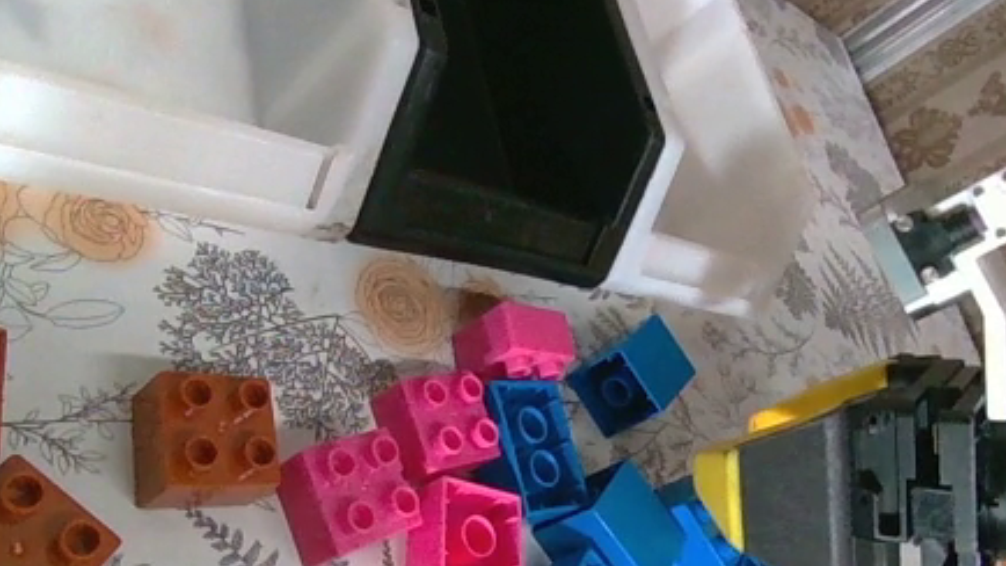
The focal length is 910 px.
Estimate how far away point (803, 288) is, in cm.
58.0
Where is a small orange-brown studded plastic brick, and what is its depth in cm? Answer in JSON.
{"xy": [200, 425], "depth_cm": 23.4}
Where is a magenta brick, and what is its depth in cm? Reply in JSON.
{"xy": [351, 499], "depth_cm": 25.6}
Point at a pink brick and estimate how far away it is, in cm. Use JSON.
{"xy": [464, 553], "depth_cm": 27.4}
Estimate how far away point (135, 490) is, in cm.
23.5
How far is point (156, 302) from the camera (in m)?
0.26
